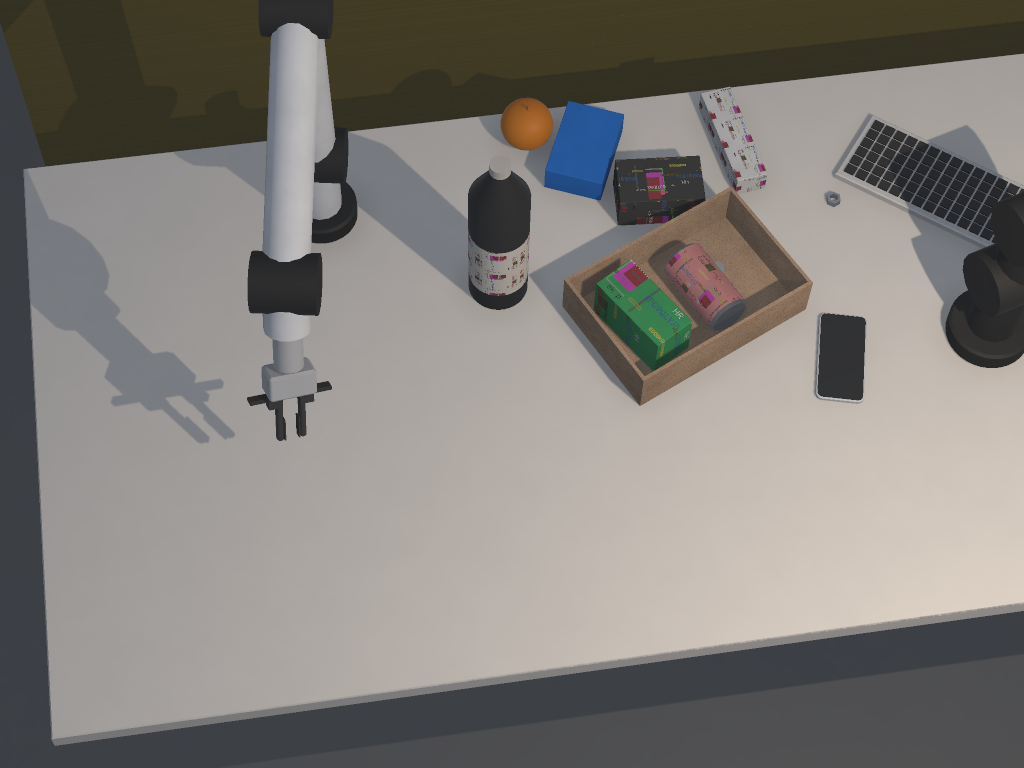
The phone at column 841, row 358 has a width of 0.07 meters.
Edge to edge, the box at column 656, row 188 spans 0.13 meters.
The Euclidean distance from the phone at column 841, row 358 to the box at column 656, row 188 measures 0.37 meters.
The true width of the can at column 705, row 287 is 0.06 meters.
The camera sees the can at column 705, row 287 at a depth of 3.02 meters.
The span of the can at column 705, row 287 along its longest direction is 0.13 meters.
